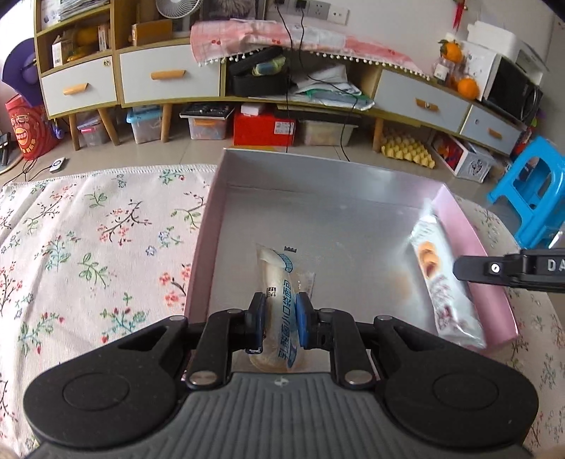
Query: Give the depth of point x=277, y=211 relative to the camera.
Result: about 9.7 inches
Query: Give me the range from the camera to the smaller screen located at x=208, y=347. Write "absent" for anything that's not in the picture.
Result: absent
Query: depth from camera for the pink box located at x=458, y=225
Write "absent" for anything that's not in the picture.
Result: about 9.2 inches
Query: does point x=183, y=31 sit closer to the lens than point x=499, y=178 does
(Y/N)
Result: Y
